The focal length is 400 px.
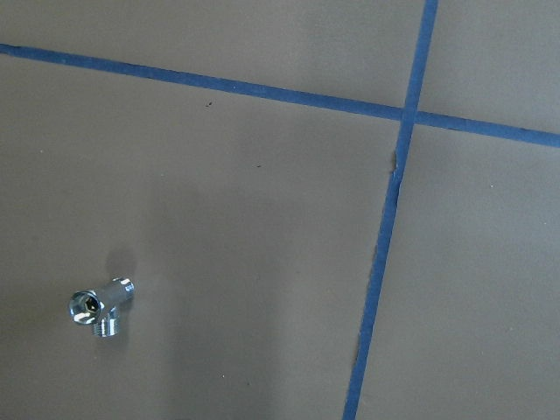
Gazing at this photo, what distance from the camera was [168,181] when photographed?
0.334 meters

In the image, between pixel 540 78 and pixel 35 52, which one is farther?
pixel 35 52

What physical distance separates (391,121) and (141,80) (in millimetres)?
207

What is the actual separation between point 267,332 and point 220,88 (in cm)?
20.2

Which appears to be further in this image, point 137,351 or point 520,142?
point 137,351

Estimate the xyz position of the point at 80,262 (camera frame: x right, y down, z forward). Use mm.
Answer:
(-170, 45, 341)

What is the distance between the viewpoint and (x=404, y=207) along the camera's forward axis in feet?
1.052

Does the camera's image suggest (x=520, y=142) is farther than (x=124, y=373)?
No

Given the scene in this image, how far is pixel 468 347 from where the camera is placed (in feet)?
1.046

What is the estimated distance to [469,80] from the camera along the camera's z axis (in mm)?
315

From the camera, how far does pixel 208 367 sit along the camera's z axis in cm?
33.4

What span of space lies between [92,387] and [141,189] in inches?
6.82

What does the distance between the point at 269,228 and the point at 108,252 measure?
13.6 centimetres

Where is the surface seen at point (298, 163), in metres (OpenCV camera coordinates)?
(0.014, -0.037, 0.326)

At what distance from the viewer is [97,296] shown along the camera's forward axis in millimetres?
282

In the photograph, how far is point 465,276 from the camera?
0.318m

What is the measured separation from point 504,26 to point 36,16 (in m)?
0.382

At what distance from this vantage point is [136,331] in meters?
0.339

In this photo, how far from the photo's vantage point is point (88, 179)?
33.9 centimetres

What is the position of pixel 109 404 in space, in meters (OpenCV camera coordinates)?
(-0.145, 0.166, 0.342)

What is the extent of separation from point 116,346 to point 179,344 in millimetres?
54
